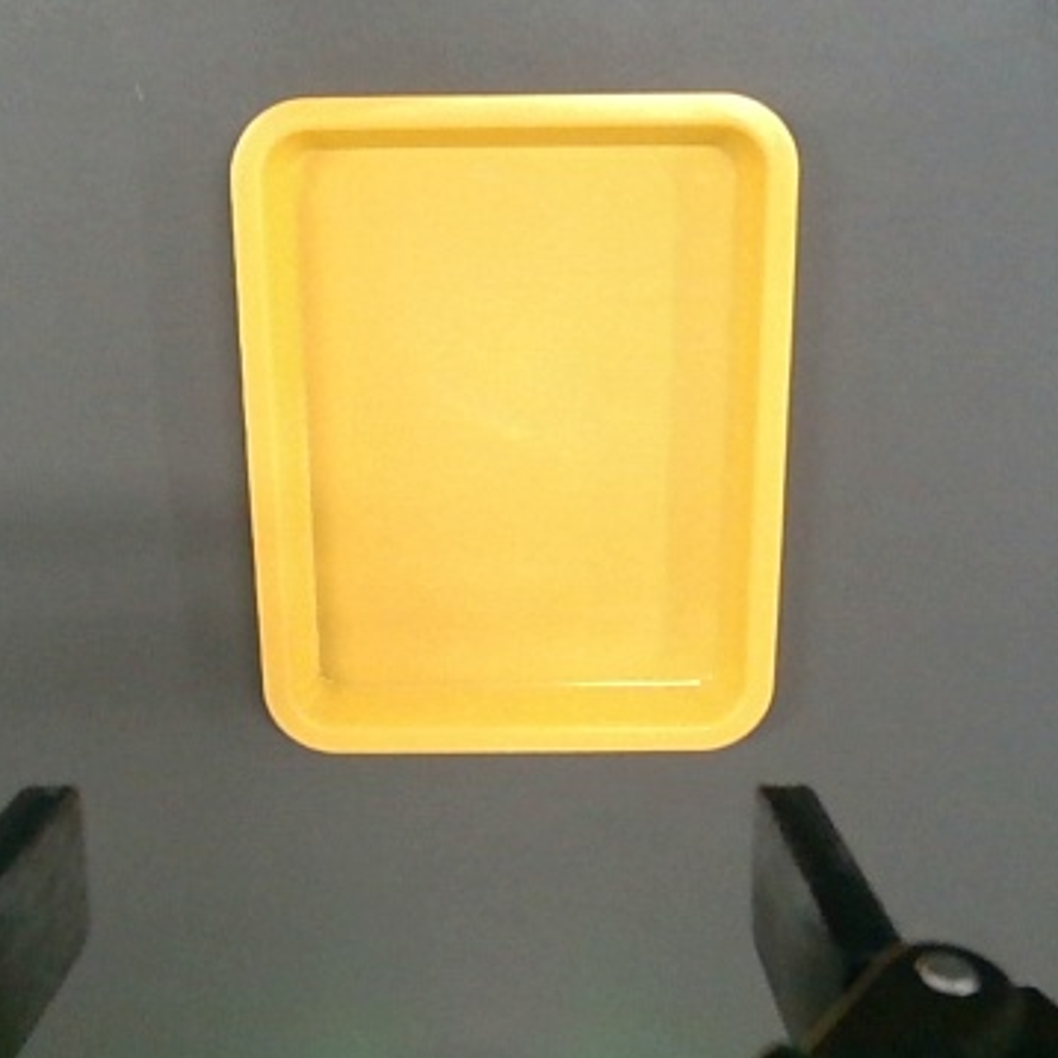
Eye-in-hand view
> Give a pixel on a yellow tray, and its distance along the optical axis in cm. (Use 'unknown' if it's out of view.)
column 518, row 421, 58.6 cm
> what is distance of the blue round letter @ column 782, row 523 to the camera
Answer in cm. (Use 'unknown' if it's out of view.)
unknown
